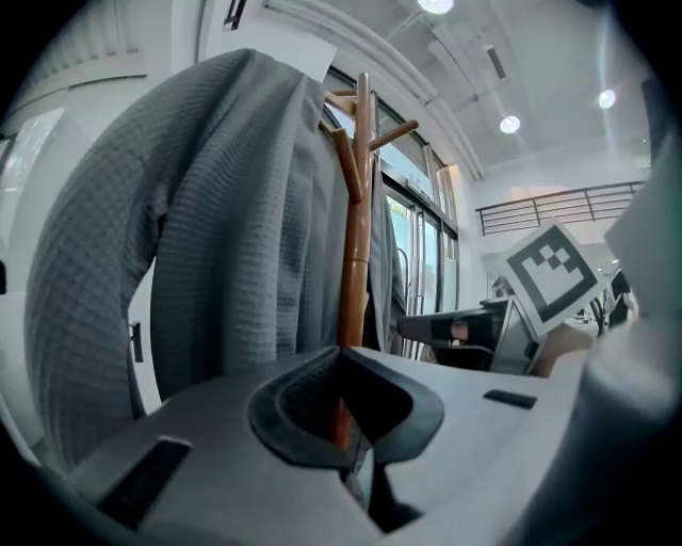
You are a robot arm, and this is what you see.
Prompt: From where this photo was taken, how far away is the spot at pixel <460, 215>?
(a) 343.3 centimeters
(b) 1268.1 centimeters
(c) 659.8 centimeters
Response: (a)

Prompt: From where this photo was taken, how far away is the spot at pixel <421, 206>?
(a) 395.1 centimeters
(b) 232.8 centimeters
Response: (b)

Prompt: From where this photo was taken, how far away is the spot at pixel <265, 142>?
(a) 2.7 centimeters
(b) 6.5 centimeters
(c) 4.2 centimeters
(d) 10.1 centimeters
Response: (d)

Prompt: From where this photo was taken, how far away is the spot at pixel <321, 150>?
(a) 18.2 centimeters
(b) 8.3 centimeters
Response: (a)

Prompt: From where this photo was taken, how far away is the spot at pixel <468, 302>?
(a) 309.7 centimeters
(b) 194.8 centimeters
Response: (a)

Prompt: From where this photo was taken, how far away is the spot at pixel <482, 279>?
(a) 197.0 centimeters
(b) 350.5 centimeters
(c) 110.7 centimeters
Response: (b)

